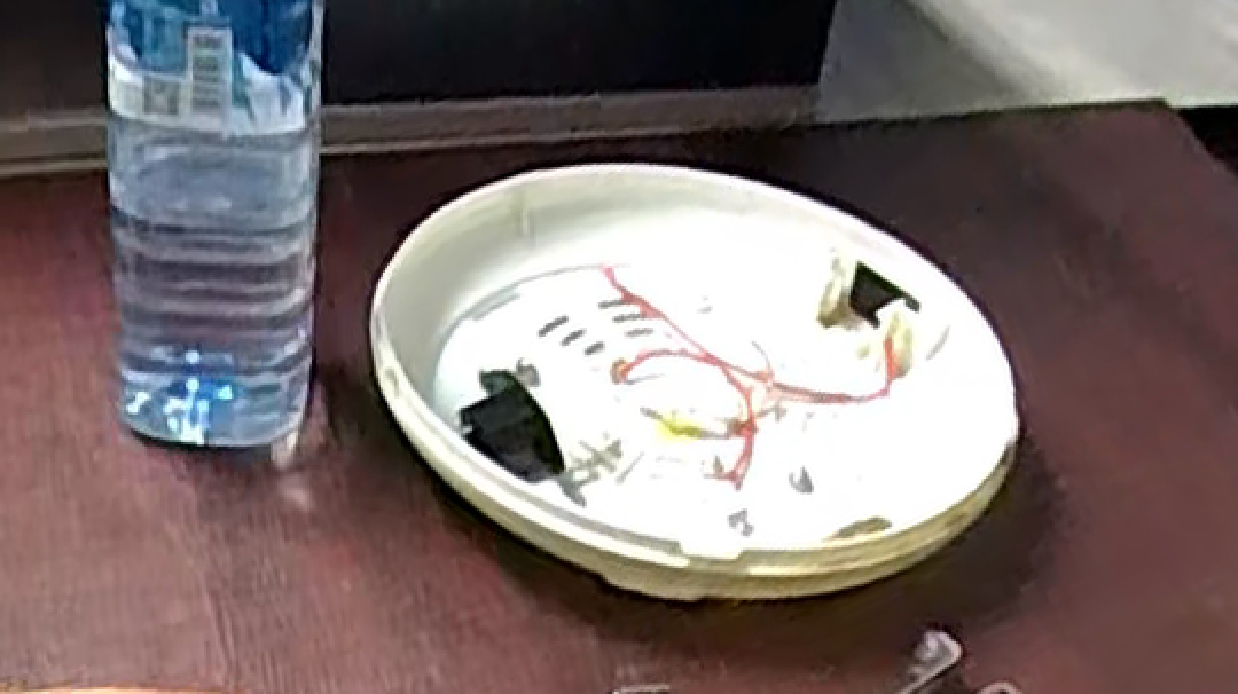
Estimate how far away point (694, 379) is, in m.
0.519
